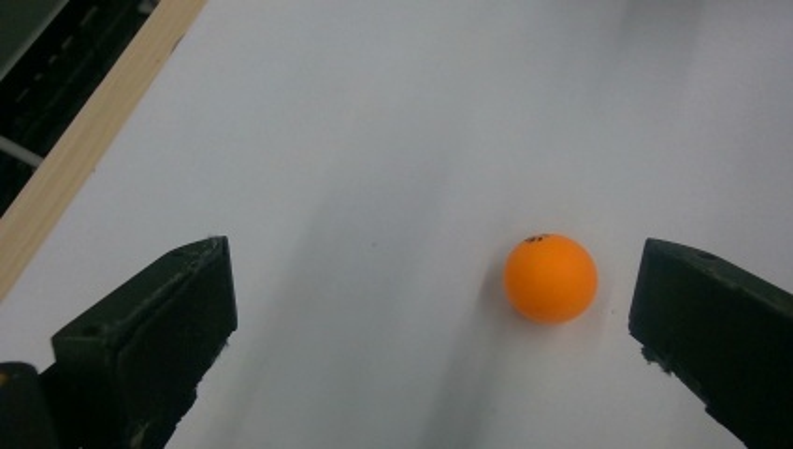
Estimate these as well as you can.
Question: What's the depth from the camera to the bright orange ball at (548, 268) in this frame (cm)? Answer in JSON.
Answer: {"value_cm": 17.2}

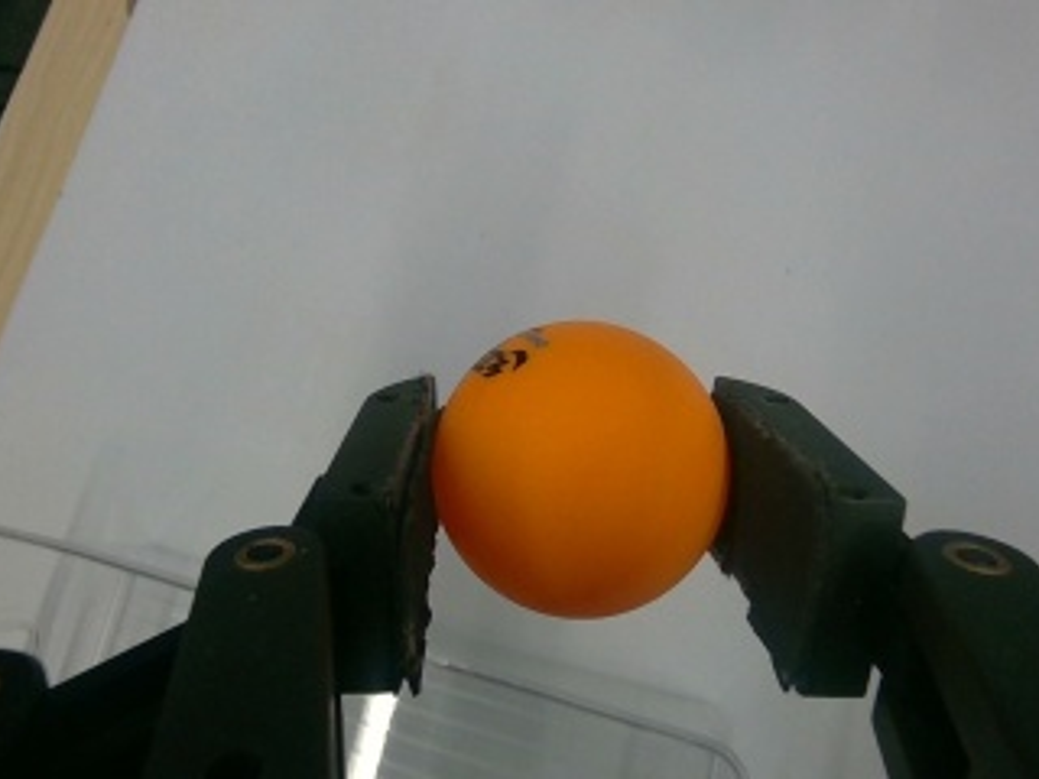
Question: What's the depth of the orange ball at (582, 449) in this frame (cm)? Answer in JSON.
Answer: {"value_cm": 7.5}

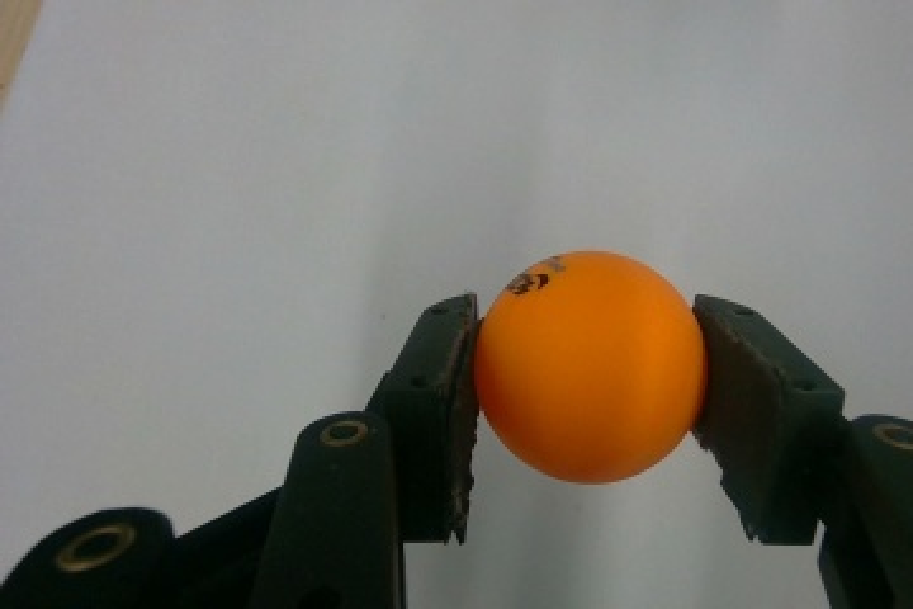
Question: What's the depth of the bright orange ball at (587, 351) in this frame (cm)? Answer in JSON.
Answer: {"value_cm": 7.4}

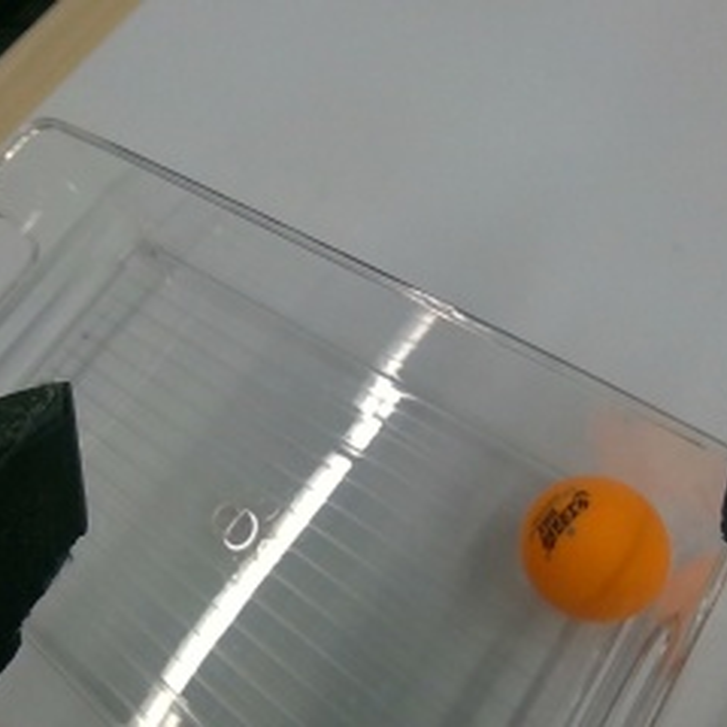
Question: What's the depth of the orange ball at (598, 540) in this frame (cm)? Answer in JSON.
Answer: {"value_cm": 17.2}

